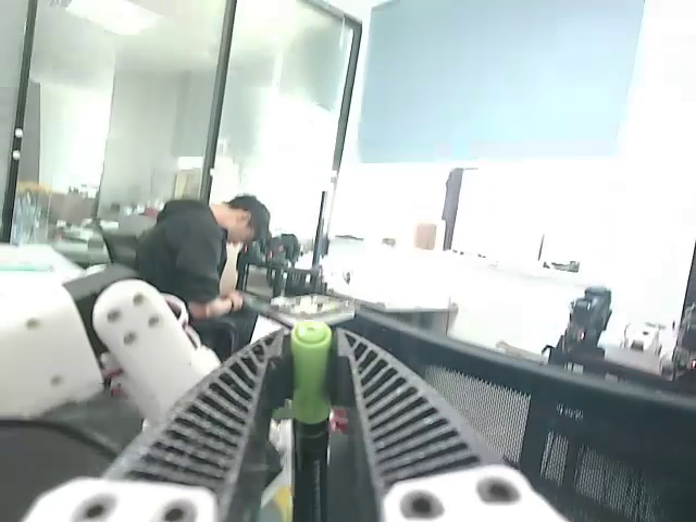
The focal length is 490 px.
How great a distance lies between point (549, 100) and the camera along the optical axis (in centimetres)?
209.7

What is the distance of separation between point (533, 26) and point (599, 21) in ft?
0.88

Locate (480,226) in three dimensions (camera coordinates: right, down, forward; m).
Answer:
(0.667, -0.141, 2.384)

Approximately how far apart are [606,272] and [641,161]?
0.45 metres

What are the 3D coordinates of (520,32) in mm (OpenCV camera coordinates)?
(781, -981, 2171)

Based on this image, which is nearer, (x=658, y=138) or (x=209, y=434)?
(x=209, y=434)

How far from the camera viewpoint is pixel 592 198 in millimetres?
2047

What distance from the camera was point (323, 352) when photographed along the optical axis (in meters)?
0.12

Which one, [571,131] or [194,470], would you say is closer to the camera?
[194,470]

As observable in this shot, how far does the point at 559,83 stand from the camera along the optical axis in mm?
2070

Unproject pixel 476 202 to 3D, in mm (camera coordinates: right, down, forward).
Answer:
(653, -257, 2393)

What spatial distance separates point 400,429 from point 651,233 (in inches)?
85.45

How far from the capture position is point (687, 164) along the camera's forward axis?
181.9 centimetres

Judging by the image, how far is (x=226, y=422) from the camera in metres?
0.09

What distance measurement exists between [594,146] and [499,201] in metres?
0.46

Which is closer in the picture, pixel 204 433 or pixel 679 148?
pixel 204 433

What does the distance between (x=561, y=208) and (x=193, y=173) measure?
1.90 metres

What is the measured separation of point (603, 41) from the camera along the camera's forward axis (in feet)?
6.42

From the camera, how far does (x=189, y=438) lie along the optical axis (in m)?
0.09

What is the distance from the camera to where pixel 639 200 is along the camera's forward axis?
193.0 centimetres

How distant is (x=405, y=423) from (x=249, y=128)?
2.91 meters
